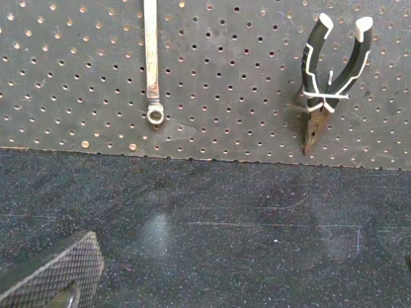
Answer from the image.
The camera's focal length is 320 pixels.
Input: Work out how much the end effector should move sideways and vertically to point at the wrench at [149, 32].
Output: Shift it 11.2 cm to the left and 2.1 cm up.
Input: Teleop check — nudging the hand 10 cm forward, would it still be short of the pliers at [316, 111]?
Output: Yes
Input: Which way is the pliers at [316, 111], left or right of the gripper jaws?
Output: My answer: right.
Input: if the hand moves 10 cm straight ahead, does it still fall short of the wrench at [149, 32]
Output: Yes
